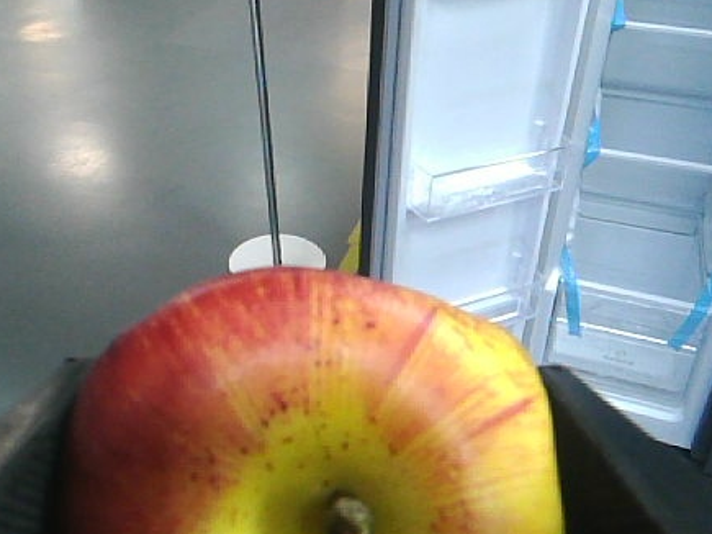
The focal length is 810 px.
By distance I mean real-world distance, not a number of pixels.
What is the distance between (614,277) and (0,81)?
267.6cm

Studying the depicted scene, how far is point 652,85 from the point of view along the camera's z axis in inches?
72.11

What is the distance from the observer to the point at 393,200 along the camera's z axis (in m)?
1.263

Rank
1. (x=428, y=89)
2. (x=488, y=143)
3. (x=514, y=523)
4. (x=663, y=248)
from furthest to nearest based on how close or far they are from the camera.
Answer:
(x=663, y=248)
(x=488, y=143)
(x=428, y=89)
(x=514, y=523)

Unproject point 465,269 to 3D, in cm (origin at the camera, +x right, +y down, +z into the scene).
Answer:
(19.4, 0.4, 144.8)

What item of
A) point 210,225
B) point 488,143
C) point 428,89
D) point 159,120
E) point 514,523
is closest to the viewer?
point 514,523

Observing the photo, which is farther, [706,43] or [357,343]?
[706,43]

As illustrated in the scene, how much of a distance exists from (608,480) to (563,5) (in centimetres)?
124.2

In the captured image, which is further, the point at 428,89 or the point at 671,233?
the point at 671,233

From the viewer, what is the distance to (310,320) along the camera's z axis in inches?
3.89

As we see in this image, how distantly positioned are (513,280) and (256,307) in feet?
4.769

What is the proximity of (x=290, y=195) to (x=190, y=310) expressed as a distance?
256.0 centimetres

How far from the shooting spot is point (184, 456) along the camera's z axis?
0.095m

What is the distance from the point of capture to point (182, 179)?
2.713 metres

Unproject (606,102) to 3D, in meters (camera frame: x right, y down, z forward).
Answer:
(0.560, -0.370, 1.829)

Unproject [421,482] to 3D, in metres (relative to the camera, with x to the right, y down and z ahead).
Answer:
(0.007, 0.025, 0.096)

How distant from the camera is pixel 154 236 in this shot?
2.423 meters

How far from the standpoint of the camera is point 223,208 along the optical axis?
8.418 ft

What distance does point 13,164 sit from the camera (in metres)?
2.763

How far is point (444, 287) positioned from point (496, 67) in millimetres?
403

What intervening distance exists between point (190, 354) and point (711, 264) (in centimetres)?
177.4

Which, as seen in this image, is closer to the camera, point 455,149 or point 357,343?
point 357,343

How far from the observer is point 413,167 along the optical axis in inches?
49.37
